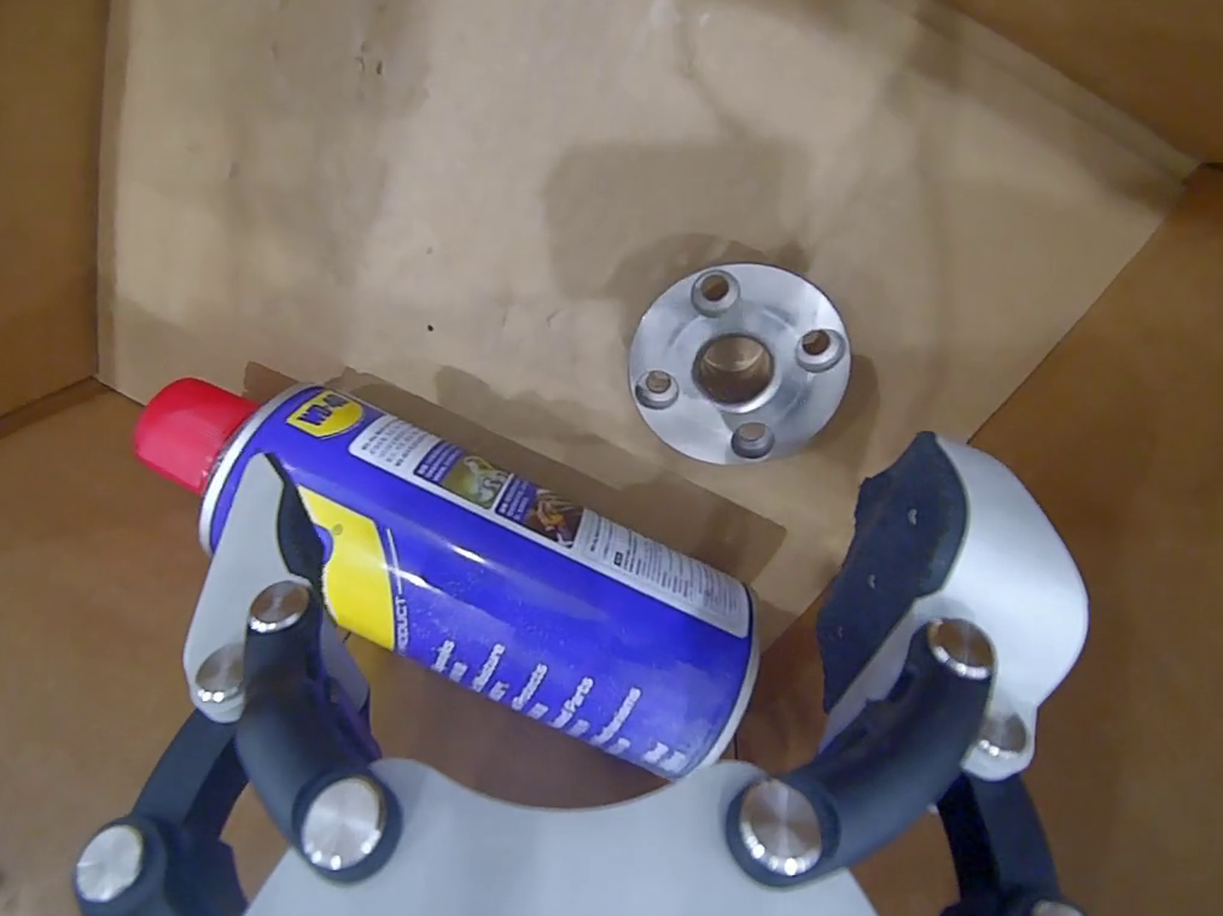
Q1. I want to know how far the spray can at pixel <485, 573> is from the camera. I need it in centimeters. Round it.
A1. about 15 cm

Q2. Set the gripper width for the round metal flange at pixel <741, 361>: how wide is it? I need it in centimeters. Round it.
A2. about 6 cm

Q3. what's the real distance the spray can at pixel <485, 573> to the round metal flange at pixel <741, 361>
I need it in centimeters. Round it.
A3. about 9 cm

